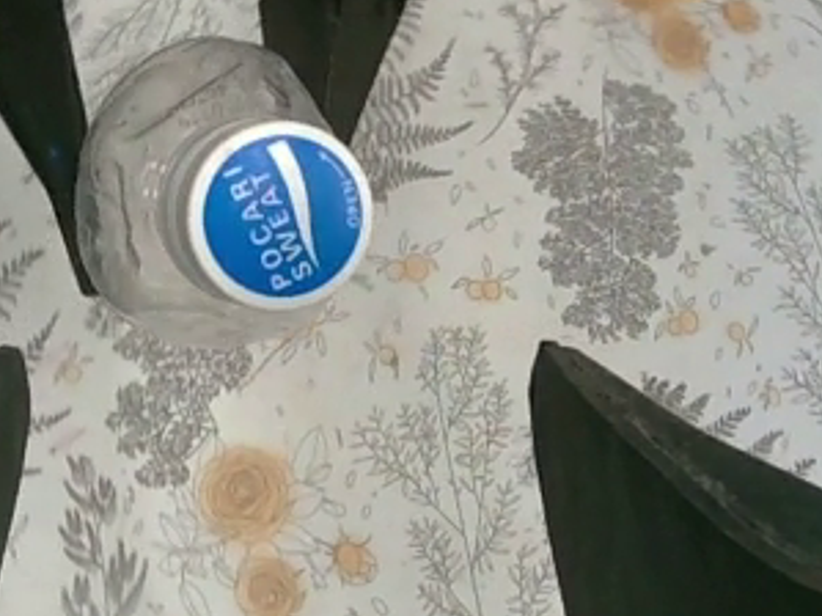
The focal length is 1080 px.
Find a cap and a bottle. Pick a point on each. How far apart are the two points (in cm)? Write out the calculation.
Cap: at (279, 204), depth ≈ 16.0 cm
Bottle: at (224, 210), depth ≈ 15.8 cm
Gap in the image plane ≈ 0.8 cm
Depth gap = 16.0 − 15.8 = 0.2 cm
Distance = √(gap in the image plane² + depth gap²) = √(0.8² + 0.2²) = 0.8 cm
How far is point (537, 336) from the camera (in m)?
0.498
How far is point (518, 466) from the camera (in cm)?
48.2
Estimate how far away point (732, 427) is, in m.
0.498
